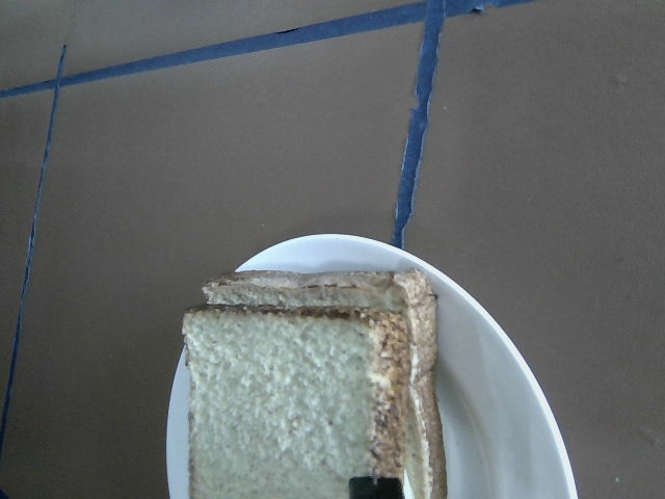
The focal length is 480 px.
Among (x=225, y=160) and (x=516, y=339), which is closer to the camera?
(x=516, y=339)

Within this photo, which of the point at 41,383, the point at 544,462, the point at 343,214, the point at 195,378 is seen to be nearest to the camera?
the point at 544,462

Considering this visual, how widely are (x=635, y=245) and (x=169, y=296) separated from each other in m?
0.268

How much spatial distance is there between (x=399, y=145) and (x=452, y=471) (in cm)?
14.4

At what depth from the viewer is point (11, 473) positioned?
432 millimetres

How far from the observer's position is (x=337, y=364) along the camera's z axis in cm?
15.8

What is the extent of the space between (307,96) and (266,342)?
0.495 ft

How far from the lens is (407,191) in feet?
0.739

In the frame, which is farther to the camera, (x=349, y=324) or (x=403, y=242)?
(x=403, y=242)

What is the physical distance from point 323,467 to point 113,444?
9.80 inches

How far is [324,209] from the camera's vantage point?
25.3cm

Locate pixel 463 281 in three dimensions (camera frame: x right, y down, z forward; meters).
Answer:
(0.055, 0.014, 0.204)

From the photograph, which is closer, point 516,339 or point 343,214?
point 516,339

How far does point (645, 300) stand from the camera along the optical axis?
166 mm

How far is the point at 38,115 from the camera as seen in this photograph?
1.588 feet

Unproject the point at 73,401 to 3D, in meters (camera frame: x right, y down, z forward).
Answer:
(-0.207, 0.123, 0.382)

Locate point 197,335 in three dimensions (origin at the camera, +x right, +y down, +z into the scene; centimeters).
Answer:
(-5.9, 3.8, 20.8)

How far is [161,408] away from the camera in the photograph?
0.315 m

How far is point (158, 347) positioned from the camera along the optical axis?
32.4 centimetres

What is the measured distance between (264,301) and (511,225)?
108 millimetres

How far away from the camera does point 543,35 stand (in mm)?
196

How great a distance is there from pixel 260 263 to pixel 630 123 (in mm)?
162

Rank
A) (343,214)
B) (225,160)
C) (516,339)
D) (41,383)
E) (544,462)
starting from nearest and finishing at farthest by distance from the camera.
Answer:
(544,462) → (516,339) → (343,214) → (225,160) → (41,383)
